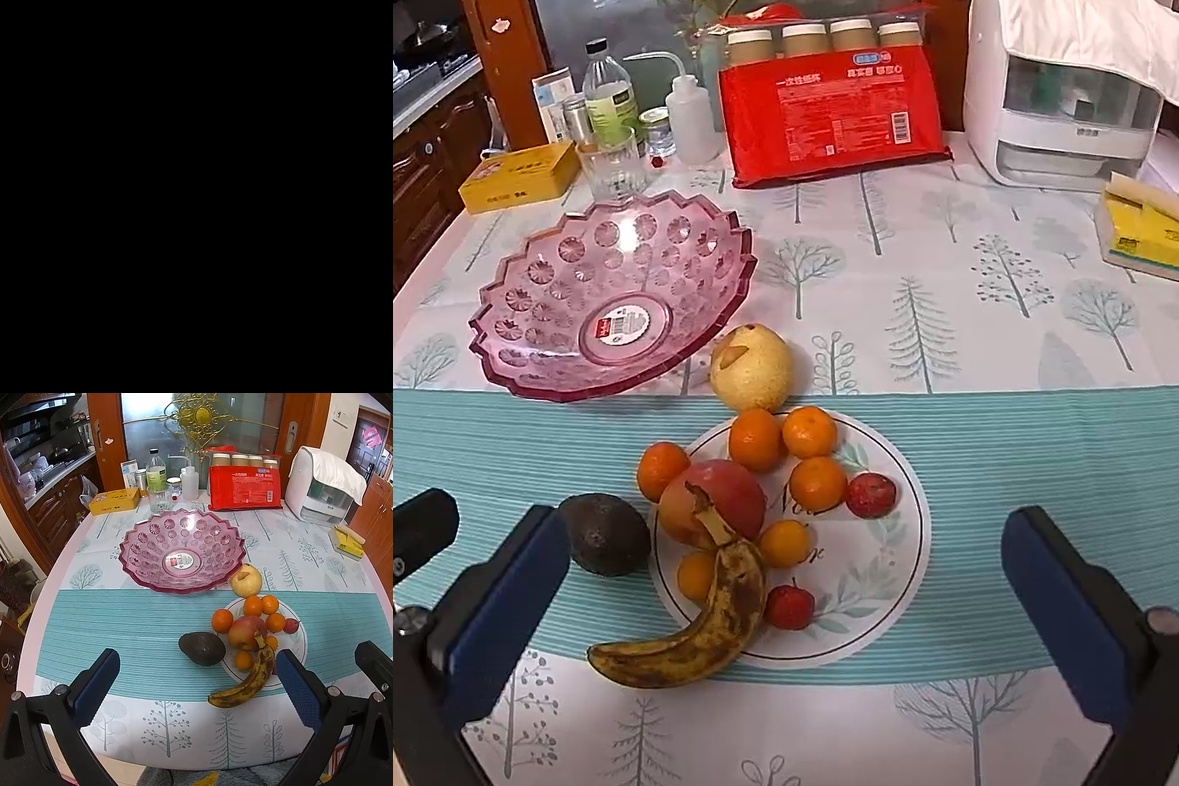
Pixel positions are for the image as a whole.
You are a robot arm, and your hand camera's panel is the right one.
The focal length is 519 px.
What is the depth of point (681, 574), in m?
0.32
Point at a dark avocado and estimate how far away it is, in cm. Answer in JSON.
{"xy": [604, 532], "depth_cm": 31.2}
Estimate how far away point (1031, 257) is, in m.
0.53
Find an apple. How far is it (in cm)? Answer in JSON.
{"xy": [722, 500], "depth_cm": 31.0}
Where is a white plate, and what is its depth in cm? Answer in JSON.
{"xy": [870, 580], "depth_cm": 32.7}
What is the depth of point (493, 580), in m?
0.08
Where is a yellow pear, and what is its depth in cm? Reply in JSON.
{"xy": [751, 366], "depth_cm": 38.4}
